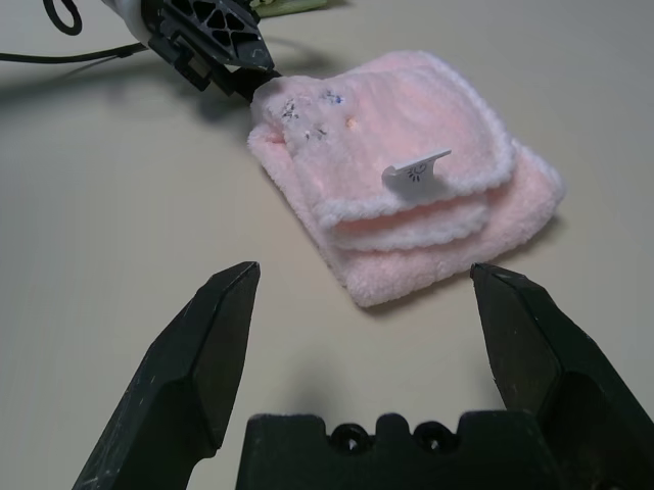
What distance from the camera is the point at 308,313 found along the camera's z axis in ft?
0.595

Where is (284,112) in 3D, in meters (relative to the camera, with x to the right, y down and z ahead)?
(-0.020, -0.071, 0.218)

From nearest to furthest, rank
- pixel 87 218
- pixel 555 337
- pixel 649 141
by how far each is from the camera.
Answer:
1. pixel 555 337
2. pixel 87 218
3. pixel 649 141

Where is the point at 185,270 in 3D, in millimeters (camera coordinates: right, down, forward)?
(-66, 13, 194)

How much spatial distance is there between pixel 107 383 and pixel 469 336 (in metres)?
0.151

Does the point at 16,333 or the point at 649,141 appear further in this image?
the point at 649,141

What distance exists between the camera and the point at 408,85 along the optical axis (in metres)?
0.234

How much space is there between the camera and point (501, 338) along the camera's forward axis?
102 mm

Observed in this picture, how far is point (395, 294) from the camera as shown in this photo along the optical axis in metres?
0.187

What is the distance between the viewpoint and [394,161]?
20.0cm

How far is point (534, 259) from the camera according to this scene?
0.208 meters

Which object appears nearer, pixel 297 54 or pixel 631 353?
pixel 631 353

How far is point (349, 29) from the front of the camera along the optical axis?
398 millimetres

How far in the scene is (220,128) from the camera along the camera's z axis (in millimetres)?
276

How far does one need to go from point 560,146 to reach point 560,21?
0.829 ft

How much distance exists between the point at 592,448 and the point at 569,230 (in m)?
0.182

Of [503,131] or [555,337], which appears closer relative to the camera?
[555,337]

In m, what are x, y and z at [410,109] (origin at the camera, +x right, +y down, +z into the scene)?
(0.050, -0.075, 0.223)

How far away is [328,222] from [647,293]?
16.3cm

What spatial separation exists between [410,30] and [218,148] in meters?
0.264

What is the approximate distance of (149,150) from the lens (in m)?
0.255

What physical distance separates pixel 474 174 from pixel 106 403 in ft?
0.624

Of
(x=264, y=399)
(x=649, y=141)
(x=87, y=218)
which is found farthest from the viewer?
(x=649, y=141)
